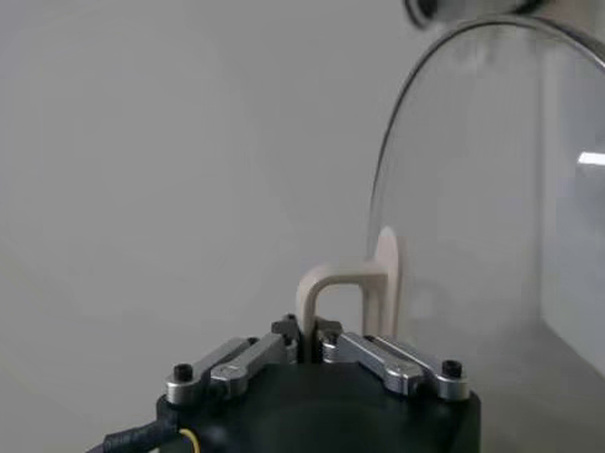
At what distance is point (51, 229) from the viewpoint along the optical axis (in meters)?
0.690

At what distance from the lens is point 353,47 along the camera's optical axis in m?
0.598

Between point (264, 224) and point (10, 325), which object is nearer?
point (264, 224)

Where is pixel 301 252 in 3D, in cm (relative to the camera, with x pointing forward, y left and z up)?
(66.2, 0.3, -4.3)

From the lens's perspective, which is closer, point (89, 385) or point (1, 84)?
point (1, 84)

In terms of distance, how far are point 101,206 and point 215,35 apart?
33.7 cm

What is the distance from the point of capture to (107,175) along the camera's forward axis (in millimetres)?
666

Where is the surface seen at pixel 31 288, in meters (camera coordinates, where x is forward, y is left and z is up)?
(0.715, 0.500, -0.114)

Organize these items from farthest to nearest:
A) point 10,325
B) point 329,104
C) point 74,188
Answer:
point 10,325
point 74,188
point 329,104

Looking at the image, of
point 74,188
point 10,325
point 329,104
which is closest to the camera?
point 329,104

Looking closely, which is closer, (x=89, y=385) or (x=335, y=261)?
(x=335, y=261)

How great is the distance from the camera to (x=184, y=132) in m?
0.641

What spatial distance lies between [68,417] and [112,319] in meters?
0.236

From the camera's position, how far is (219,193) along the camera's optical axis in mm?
655

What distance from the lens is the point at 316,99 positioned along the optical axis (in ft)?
2.021

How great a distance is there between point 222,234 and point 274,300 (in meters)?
0.141

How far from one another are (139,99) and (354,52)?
341mm

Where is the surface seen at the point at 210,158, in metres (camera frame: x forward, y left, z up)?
(0.646, 0.149, 0.109)

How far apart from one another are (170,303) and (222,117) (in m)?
0.330

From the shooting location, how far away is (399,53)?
1.953 feet

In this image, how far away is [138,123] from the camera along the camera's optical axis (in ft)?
2.117

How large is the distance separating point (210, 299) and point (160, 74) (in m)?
0.375

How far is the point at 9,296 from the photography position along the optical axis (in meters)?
0.722
